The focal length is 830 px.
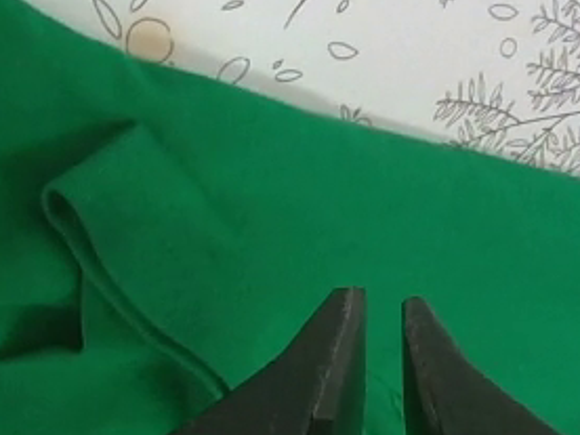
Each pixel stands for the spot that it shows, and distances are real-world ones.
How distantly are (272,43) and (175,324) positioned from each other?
69mm

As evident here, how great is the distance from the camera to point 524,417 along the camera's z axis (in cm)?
8.6

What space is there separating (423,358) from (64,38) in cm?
9.6

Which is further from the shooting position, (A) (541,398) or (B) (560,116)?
(A) (541,398)

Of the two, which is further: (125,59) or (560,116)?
(560,116)

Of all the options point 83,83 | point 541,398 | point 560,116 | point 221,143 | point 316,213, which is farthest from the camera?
point 541,398

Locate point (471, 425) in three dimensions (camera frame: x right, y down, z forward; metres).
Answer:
(0.019, 0.022, 0.084)

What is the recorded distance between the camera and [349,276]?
0.734ft

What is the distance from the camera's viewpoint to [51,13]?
6.67 inches

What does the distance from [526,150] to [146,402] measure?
0.139 meters

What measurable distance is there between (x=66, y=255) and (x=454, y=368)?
0.095 metres

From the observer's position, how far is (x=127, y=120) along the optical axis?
171 millimetres

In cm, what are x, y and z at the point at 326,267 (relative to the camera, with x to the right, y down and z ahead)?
(1.0, 1.3, 21.8)

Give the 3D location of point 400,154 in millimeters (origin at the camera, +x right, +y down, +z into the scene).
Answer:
(30, -17, 220)

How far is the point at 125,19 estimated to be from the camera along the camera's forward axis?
0.177 m

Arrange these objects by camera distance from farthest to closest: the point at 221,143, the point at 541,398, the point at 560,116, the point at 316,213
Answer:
the point at 541,398, the point at 560,116, the point at 316,213, the point at 221,143

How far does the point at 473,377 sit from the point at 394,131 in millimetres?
134

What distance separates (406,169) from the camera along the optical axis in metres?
0.223

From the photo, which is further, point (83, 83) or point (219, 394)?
point (219, 394)

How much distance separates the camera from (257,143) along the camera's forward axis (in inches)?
7.51

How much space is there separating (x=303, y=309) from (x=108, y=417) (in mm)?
55

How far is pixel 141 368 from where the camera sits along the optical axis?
0.636ft

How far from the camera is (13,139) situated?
0.526ft
